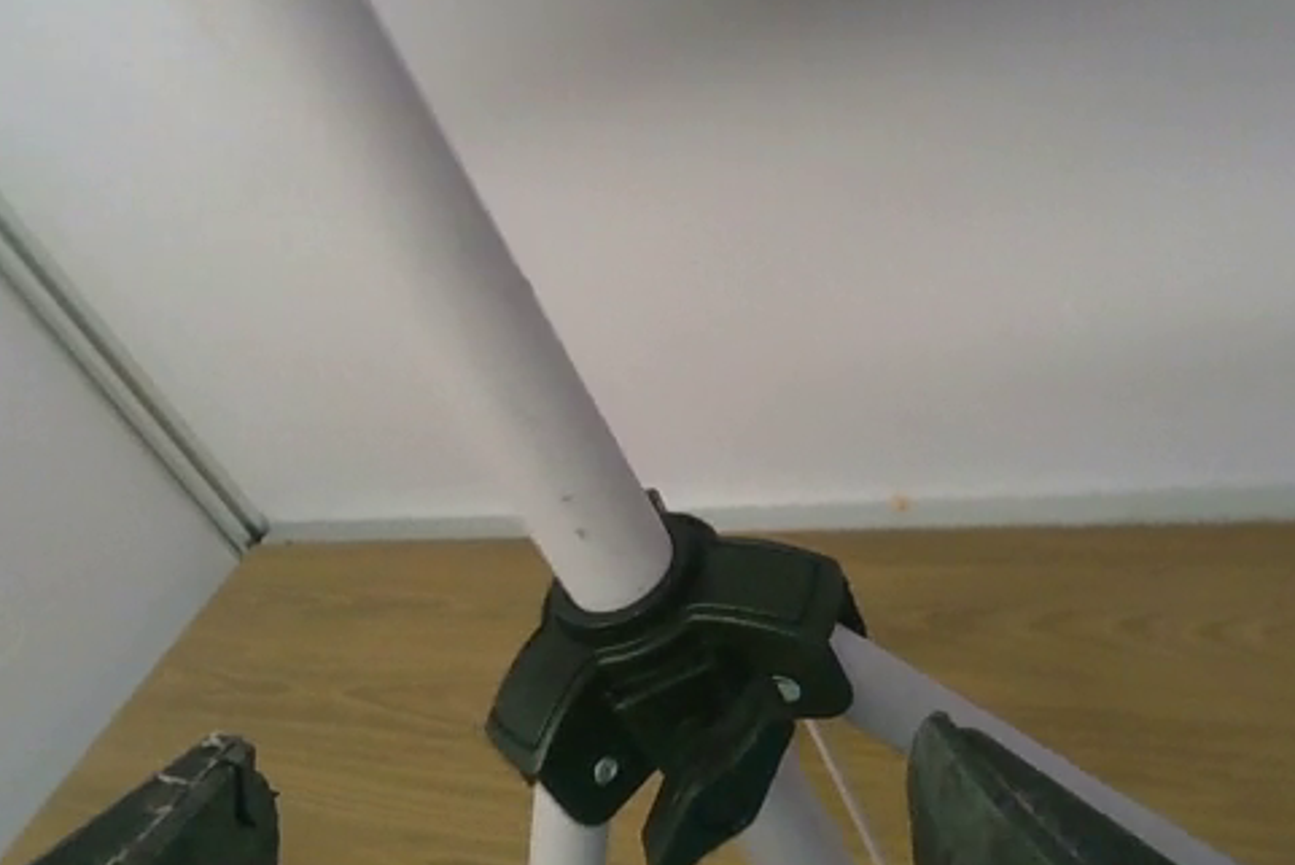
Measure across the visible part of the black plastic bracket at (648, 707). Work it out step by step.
Actual size ≈ 5.5 cm
Edge pixels: (564, 809), (783, 546)
Size in pixels = √((783 - 564)² + (809 - 546)²) = 342 px
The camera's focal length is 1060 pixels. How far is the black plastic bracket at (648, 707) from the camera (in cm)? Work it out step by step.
Distance from the camera = focal length · actual size / size in pixels = 1060 · 5.5 / 342 = 17.0 cm
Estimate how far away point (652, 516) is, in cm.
16.8
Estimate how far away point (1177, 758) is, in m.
0.38
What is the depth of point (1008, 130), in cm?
41.0
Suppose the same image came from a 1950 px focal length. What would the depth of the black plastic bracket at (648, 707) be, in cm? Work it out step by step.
Distance from the camera = focal length · actual size / size in pixels = 1950 · 5.5 / 342 = 31.4 cm
